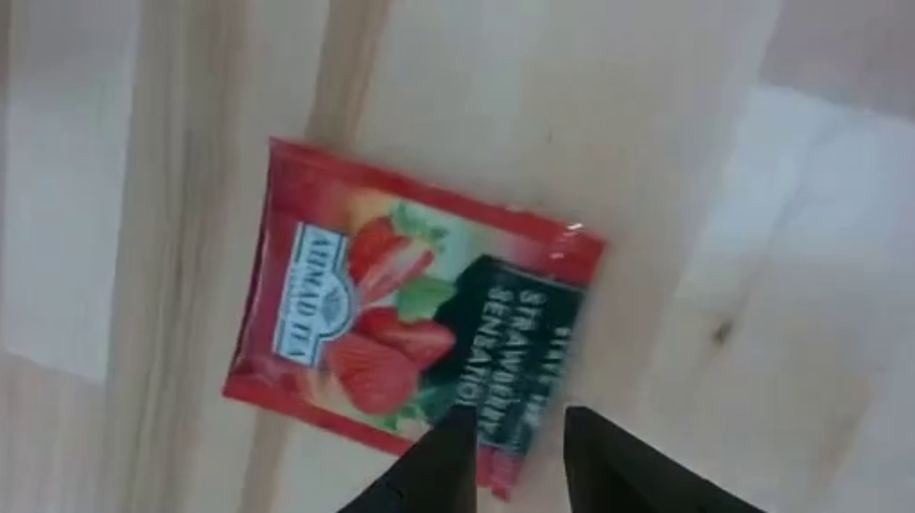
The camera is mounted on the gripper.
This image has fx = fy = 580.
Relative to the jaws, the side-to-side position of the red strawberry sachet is twenty-one millimetres to the left.
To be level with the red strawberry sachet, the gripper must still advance twenty-nine millimetres.
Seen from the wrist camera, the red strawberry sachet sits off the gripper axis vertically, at nineteen millimetres up.
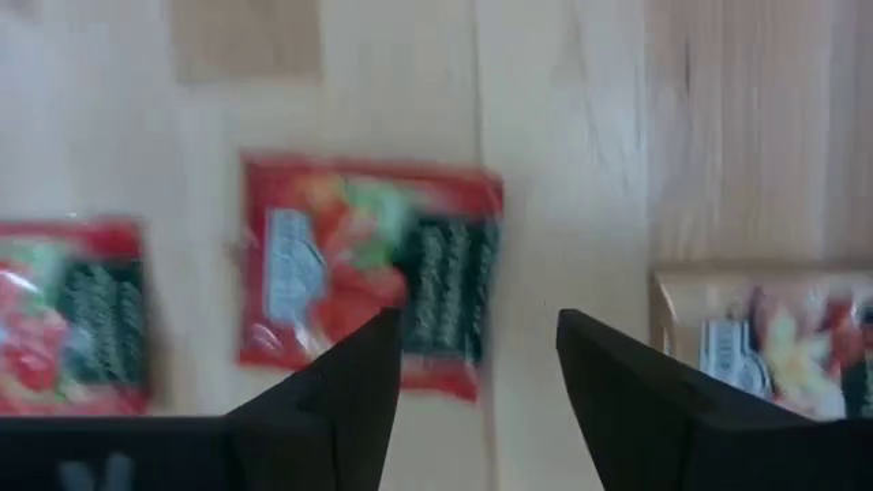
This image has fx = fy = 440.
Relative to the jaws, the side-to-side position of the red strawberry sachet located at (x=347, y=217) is thirty-six millimetres to the left.
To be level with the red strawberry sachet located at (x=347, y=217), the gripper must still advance twenty-five millimetres.
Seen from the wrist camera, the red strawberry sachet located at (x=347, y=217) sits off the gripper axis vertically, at twenty millimetres up.
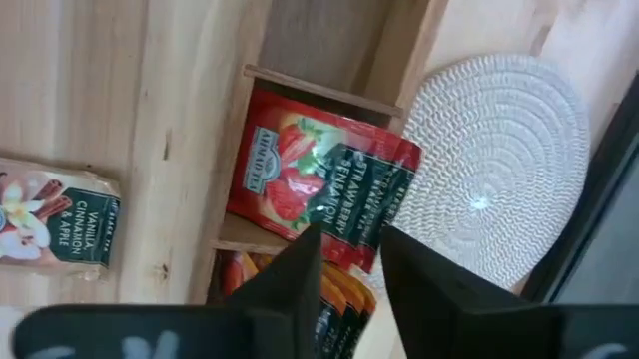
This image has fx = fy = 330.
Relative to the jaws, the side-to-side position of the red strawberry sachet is nine millimetres to the left.
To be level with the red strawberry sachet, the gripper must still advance forty-four millimetres.
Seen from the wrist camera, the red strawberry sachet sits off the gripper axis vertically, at eight millimetres up.
